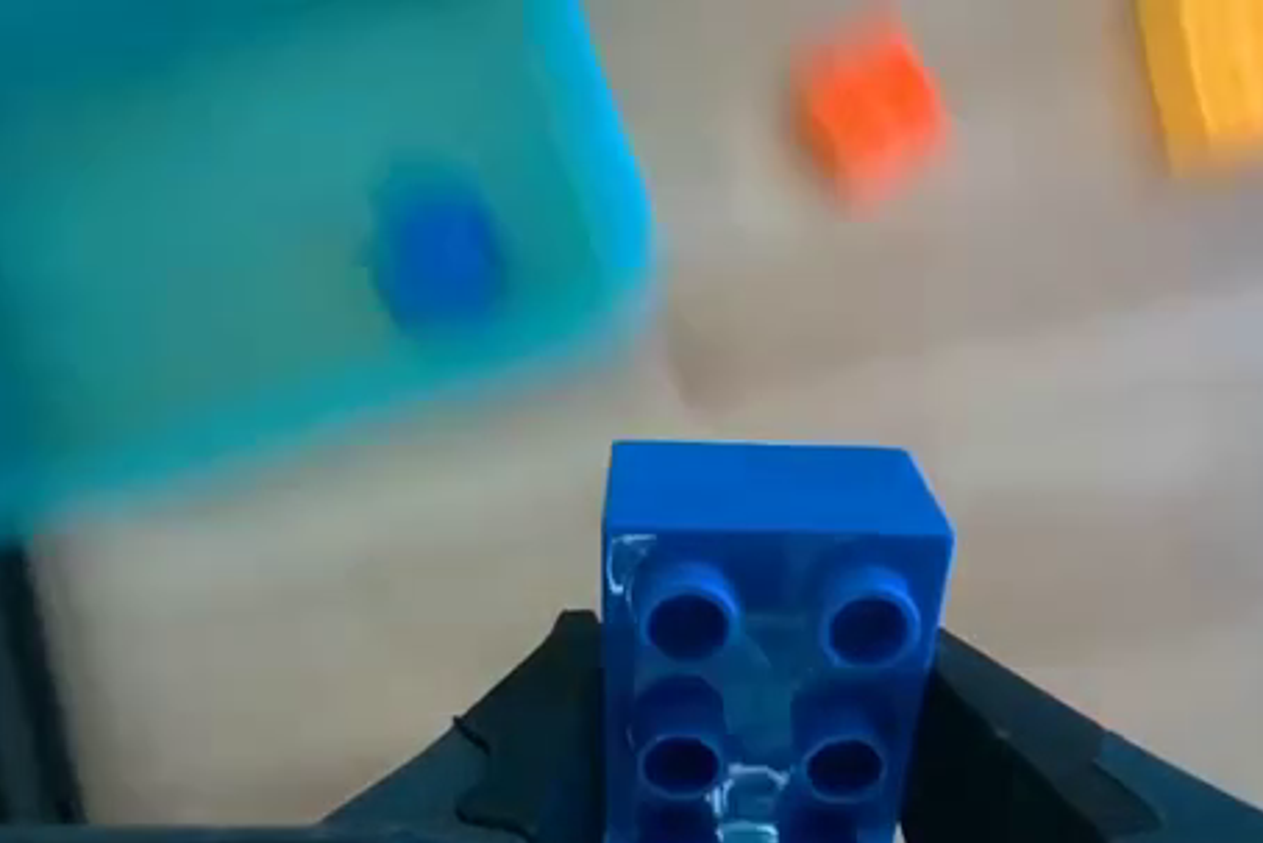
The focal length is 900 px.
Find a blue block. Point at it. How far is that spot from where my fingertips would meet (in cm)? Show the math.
Where the fingertips would meet: pixel (747, 668), depth: about 11.0 cm
Blue block: pixel (777, 543), depth: about 7.9 cm
Forward = object depth - fingertip depth = 7.9 - 11.0 = -3.1 cm
Right of the fingertips: about 0.0 cm
Down from the fingertips: about -1.6 cm
Straight-line distance = sqrt(forward^2 + right^2 + down^2) = sqrt((-3.1)^2 + 0.0^2 + (-1.6)^2) = 3.5 cm
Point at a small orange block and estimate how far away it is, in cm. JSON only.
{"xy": [863, 84], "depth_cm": 24.4}
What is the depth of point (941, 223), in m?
0.26
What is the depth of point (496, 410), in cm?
25.7
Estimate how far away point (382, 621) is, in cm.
25.4
